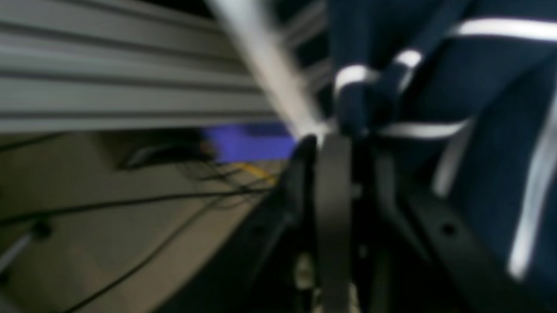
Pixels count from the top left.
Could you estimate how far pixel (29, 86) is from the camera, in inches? Depth: 9.1 inches.
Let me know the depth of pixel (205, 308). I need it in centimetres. Its depth is about 6.5 centimetres.
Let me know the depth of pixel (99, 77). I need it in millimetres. 251 millimetres.
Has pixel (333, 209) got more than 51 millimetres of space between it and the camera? Yes.
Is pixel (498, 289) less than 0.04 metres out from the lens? No.
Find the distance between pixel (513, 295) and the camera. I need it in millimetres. 59 millimetres or so.
